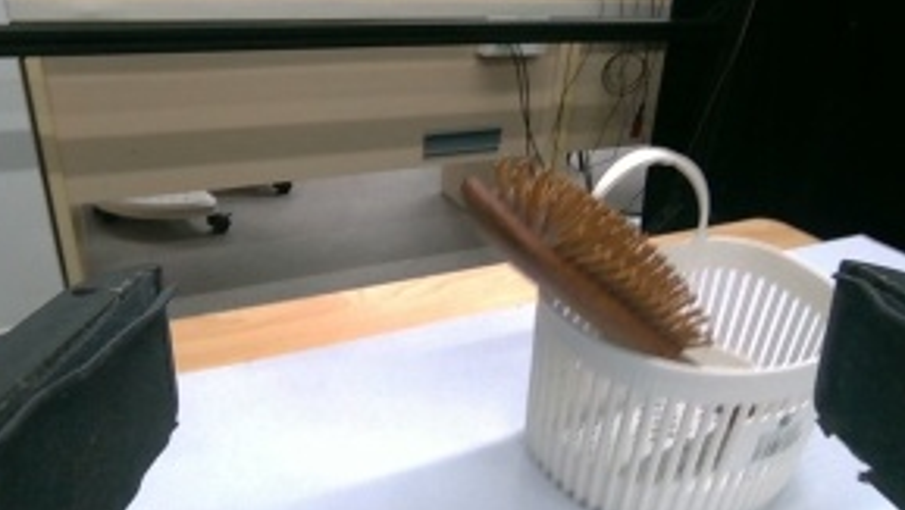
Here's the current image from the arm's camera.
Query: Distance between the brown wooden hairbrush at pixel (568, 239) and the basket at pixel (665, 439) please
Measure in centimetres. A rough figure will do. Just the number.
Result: 11
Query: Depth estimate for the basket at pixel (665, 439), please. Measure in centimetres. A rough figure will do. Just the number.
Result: 30
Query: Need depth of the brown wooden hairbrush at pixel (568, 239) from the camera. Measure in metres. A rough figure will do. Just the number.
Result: 0.26
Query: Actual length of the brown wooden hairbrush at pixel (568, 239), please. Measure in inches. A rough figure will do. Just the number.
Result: 4
